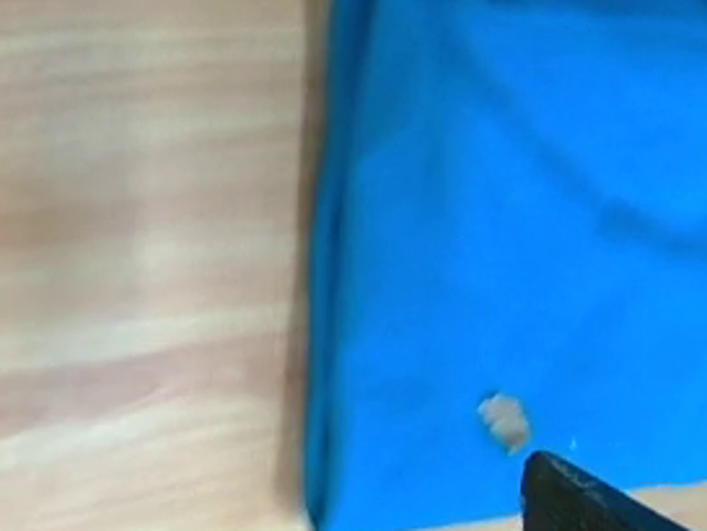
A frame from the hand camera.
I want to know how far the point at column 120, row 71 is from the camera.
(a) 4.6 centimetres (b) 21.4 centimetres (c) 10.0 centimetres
(b)
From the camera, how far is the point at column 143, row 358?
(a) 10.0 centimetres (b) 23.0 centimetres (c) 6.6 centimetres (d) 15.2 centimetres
(b)
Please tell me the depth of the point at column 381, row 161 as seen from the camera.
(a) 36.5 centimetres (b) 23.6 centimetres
(b)
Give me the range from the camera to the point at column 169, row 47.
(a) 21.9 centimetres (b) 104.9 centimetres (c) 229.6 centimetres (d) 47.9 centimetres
(a)
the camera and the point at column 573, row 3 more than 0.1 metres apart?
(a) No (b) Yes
(b)
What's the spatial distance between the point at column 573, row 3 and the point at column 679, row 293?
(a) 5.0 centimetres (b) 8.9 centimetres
(b)
